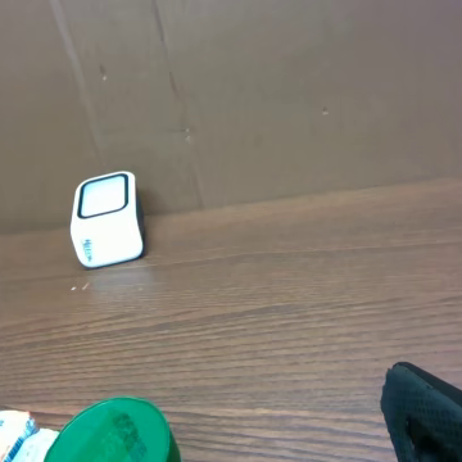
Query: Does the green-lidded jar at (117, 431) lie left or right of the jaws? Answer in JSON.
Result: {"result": "left"}
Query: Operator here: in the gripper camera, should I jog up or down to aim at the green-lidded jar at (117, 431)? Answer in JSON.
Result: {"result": "down"}
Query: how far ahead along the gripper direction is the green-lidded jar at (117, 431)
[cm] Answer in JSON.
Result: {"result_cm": 7.0}
